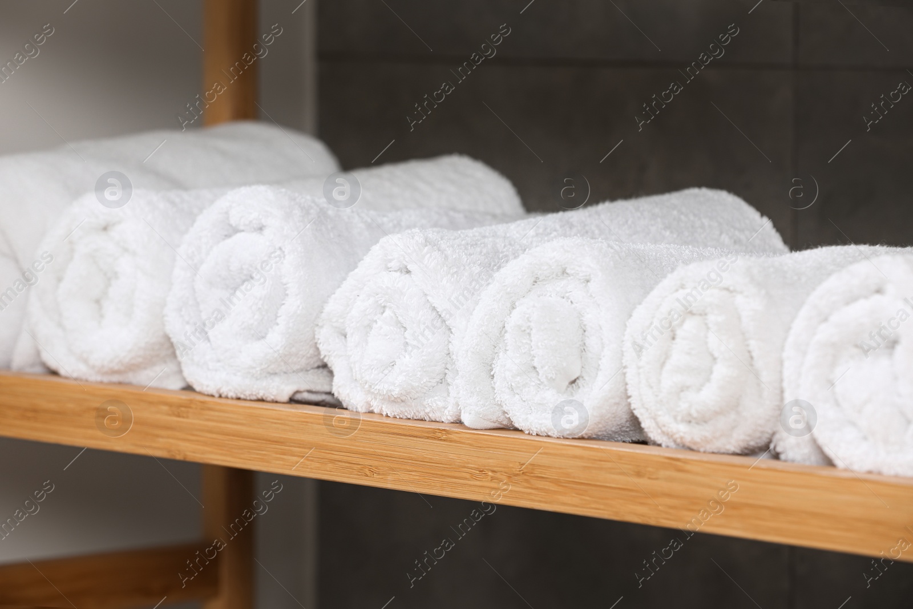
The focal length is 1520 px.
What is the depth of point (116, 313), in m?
1.125
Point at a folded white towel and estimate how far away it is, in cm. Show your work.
Location: (453, 272)
Endpoints: (322, 353), (730, 196)
Apparent size = √((730 − 322)² + (353 − 196)²) = 437 px
True size ≈ 29.0 cm
Depth = focal length × true size / apparent size = 1520 × 29.0 / 437 = 100.9 cm
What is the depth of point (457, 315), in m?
0.976
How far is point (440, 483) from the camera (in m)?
0.963
